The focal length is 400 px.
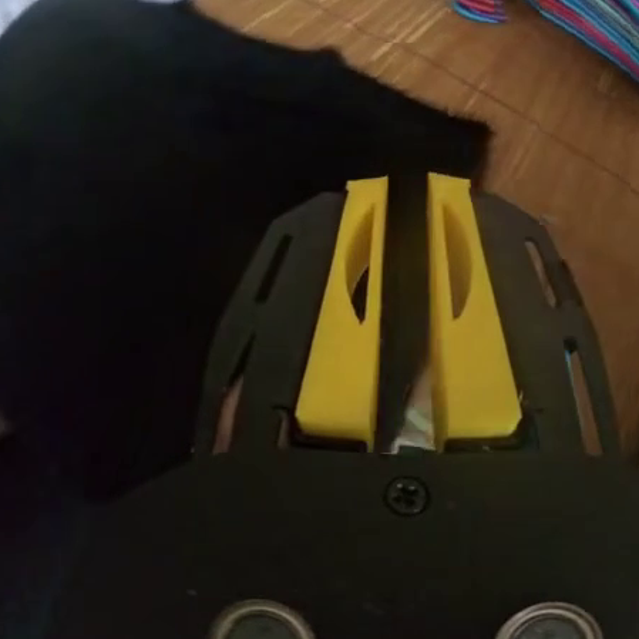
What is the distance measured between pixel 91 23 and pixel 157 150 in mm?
201

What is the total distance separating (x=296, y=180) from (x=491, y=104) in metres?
0.20

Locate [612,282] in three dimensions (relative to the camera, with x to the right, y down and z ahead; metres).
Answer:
(0.233, -0.015, 0.266)

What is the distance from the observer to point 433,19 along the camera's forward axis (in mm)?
331

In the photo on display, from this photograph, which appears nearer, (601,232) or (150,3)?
(601,232)

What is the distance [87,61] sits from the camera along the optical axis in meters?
0.29

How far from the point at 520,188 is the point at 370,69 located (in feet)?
0.60

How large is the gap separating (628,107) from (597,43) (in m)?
0.09

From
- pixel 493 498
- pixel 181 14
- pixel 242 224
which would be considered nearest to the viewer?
pixel 493 498

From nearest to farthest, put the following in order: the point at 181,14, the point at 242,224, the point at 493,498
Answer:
1. the point at 493,498
2. the point at 242,224
3. the point at 181,14

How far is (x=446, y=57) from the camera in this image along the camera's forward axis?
319 millimetres

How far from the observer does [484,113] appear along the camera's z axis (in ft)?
0.99

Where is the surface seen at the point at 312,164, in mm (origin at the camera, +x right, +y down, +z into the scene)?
(-7, -108, 269)

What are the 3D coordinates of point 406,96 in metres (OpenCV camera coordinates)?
(0.070, -0.187, 0.295)

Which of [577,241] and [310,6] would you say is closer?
[577,241]

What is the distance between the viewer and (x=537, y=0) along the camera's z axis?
31.3 centimetres

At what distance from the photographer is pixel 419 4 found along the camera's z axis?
0.34 metres

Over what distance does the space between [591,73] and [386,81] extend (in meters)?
0.24

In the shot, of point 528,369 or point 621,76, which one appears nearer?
point 528,369

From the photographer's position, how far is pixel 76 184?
0.879ft

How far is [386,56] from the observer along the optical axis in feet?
1.06

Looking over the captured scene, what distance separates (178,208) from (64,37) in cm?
25.3

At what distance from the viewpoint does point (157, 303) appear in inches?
9.85
